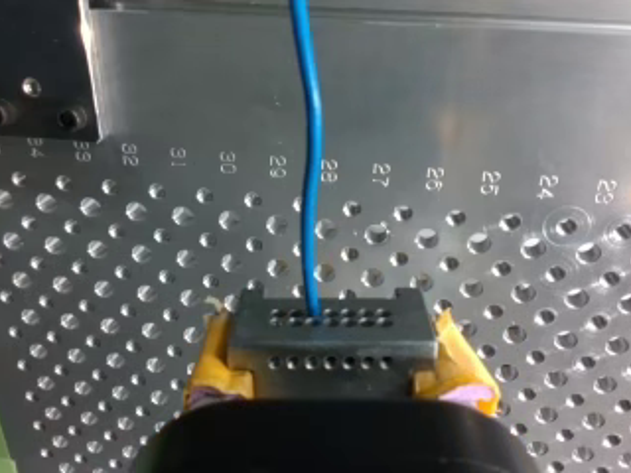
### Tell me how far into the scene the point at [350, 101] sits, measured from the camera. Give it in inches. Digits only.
8.4

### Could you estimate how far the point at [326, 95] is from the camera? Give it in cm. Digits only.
21.5

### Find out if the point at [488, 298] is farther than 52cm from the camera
No.

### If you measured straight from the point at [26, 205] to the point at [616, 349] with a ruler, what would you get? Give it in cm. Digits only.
25.3

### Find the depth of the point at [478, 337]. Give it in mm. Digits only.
248

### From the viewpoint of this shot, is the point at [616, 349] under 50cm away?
Yes.

